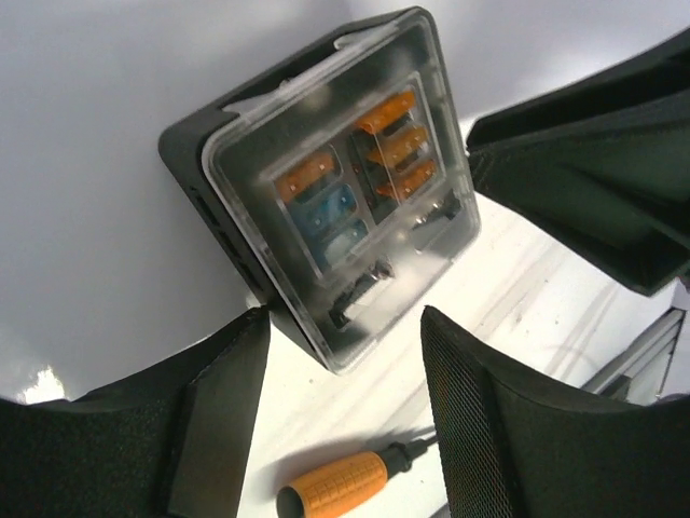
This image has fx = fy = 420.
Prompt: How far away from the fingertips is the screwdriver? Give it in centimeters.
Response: 9.1

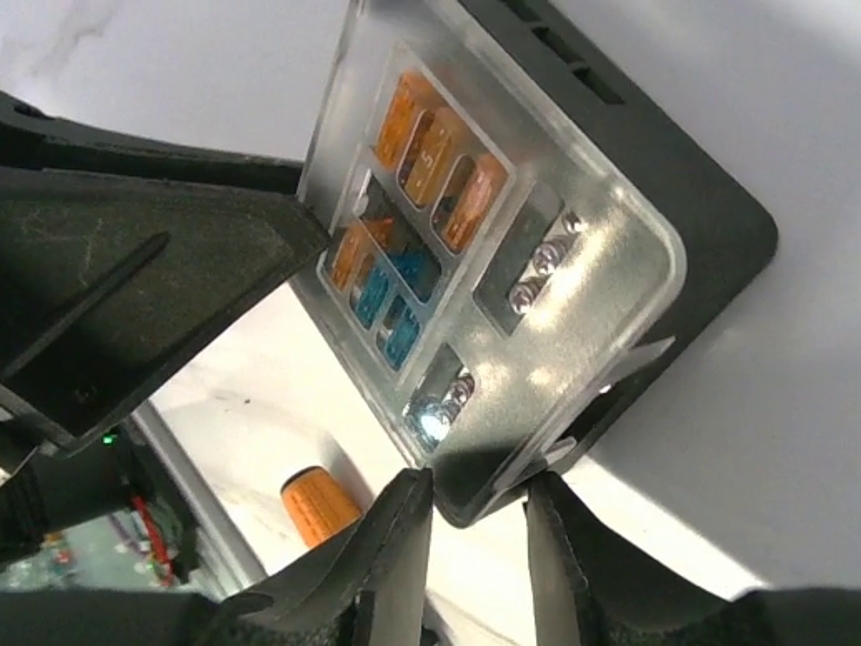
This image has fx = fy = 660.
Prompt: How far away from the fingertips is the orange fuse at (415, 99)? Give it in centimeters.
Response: 8.0

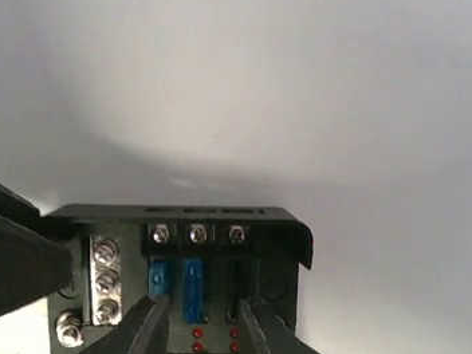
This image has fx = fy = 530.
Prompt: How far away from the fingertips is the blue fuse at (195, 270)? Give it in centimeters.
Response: 1.9

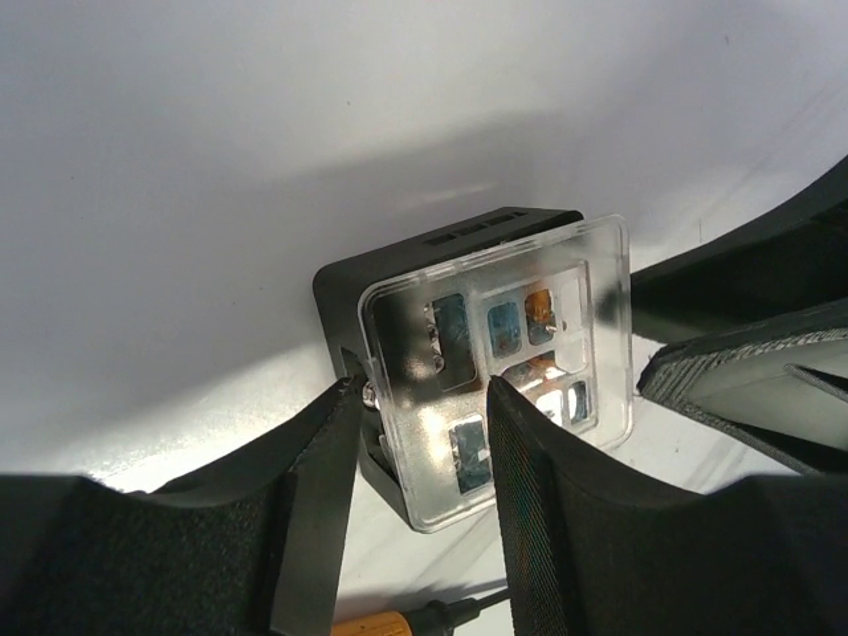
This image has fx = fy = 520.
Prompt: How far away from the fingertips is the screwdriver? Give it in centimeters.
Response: 12.6

